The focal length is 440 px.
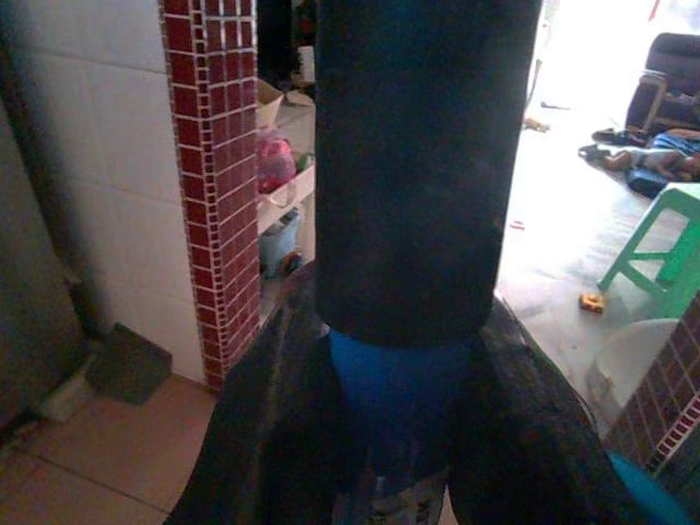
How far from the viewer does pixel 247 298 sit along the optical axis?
102.5 cm

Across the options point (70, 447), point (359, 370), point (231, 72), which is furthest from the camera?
point (70, 447)

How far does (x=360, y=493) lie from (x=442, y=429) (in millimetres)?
17

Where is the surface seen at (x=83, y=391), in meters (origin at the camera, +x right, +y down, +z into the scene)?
(-0.596, 0.298, 1.001)

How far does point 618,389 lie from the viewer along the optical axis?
1074mm

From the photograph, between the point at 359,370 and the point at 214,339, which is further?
the point at 214,339

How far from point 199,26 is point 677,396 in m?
0.97

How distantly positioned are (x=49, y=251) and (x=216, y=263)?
33.9 centimetres

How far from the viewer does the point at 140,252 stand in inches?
37.63

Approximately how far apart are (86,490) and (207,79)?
0.80 meters

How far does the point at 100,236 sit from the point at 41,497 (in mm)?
518

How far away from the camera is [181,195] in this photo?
827 mm

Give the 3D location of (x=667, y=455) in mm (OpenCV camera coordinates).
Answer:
(540, 335, 759)

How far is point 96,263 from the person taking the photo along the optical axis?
3.385ft

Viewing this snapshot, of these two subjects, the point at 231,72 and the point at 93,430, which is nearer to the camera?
the point at 231,72

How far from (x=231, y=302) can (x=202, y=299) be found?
61mm

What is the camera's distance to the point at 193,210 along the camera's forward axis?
0.82m

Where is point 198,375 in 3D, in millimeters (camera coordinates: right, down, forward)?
(-367, 286, 1086)

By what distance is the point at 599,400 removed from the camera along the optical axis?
43.70 inches

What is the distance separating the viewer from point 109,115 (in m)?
0.80

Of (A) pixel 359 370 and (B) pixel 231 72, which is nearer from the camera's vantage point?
(A) pixel 359 370

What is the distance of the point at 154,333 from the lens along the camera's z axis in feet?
3.53

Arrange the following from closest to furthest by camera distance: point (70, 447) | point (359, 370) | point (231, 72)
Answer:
point (359, 370) < point (231, 72) < point (70, 447)
